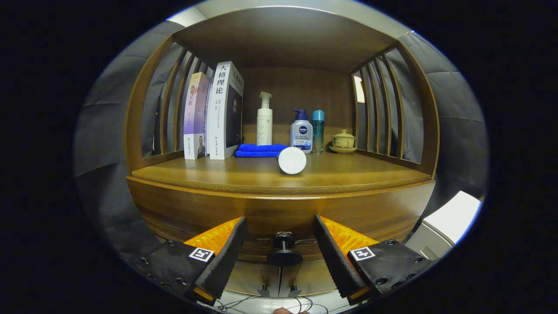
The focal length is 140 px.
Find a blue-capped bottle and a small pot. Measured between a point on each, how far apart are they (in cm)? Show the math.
Blue-capped bottle: at (301, 127), depth ≈ 35.9 cm
Small pot: at (341, 140), depth ≈ 38.4 cm
Gap across the image ≈ 12.6 cm
Depth gap = 38.4 - 35.9 = 2.5 cm
Straight-line distance = √(gap across the image² + depth gap²) = √(12.6² + 2.5²) = 12.8 cm
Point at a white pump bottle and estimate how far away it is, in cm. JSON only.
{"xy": [264, 121], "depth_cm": 36.0}
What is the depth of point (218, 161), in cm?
26.3
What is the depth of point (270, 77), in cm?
42.1
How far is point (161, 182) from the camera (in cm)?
13.8
